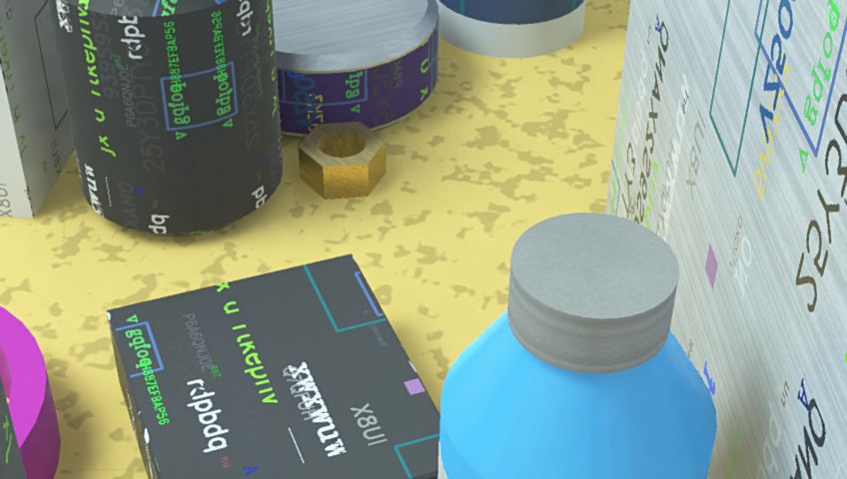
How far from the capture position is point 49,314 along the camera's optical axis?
1.326ft

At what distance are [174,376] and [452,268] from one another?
11.1 cm

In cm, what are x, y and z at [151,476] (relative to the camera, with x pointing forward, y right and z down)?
(33.8, -6.8, 6.0)

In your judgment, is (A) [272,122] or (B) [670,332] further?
(A) [272,122]

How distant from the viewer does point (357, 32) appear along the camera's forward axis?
469 millimetres

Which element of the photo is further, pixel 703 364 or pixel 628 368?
pixel 703 364

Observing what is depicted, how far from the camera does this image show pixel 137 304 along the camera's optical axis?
1.196 feet

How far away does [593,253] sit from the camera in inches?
9.54

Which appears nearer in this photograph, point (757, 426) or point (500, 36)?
point (757, 426)

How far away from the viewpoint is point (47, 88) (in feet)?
1.449

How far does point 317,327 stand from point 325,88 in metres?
0.127

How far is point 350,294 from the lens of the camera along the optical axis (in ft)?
1.210

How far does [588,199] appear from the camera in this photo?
0.453 meters

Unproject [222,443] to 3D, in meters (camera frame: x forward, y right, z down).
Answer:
(0.325, -0.049, 0.049)

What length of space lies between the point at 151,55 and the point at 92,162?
0.051m

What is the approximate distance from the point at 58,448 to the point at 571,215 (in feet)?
0.577

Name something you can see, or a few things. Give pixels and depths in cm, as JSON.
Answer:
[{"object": "nut", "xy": [342, 160], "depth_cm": 44.6}]

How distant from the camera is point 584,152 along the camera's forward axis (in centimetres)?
47.5
